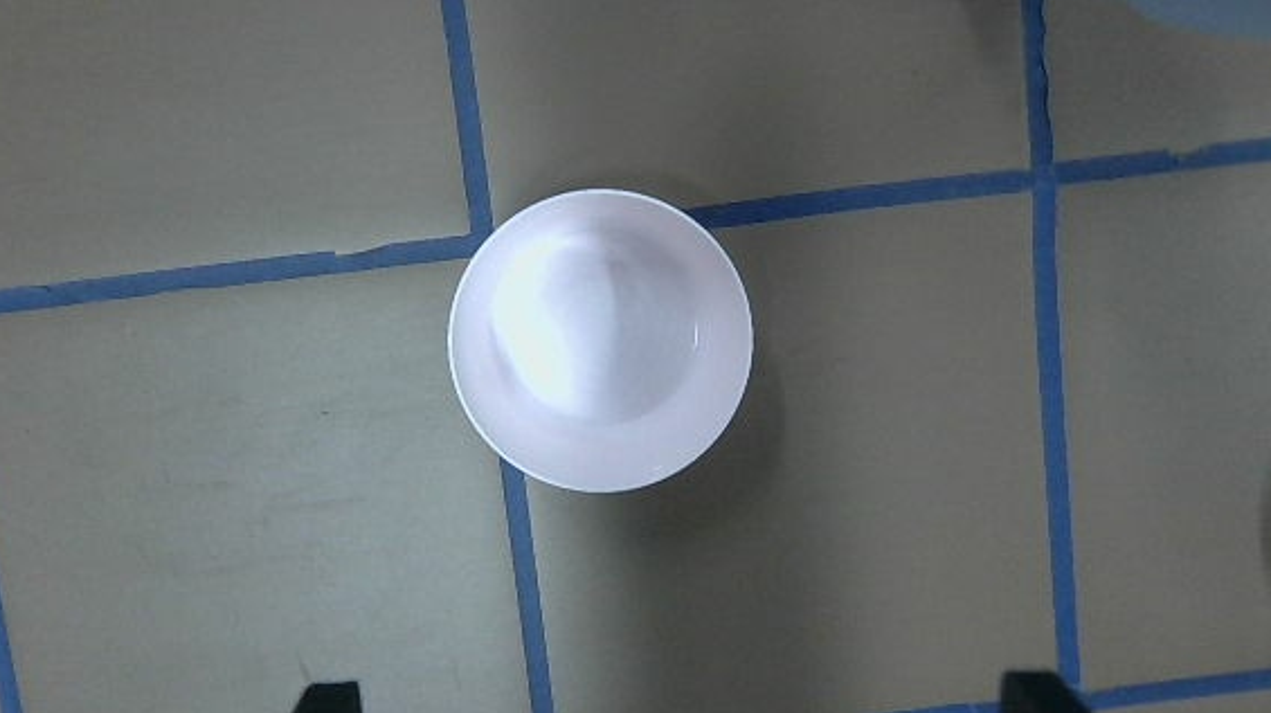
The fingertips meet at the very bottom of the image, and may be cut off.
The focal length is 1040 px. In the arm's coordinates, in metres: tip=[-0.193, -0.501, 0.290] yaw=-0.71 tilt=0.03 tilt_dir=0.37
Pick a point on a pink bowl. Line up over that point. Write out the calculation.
Pink bowl: at (601, 338)
Going straight down, the gripper lands at: (619, 396)
Gap right in the image: about -0.008 m
Gap up in the image: about 0.026 m
Image right, in the arm's axes = (cos(yaw), sin(yaw)) = (cos(-0.71), sin(-0.71)) = (0.758, -0.652)
Image up, in the arm's axes = (-sin(yaw), cos(yaw)) = (0.652, 0.758)
Move = gap right * image right + gap up * image up = -0.008 * (0.758, -0.652) + 0.026 * (0.652, 0.758) = (0.011, 0.025) m
Target = tip + move = (-0.193, -0.501) + (0.011, 0.025) = (-0.182, -0.476) m
Length of the move = sqrt(0.011^2 + 0.025^2) = 0.027 m
Lined up to begin with (within 0.02 m)? 0.027 >= 0.02, so no
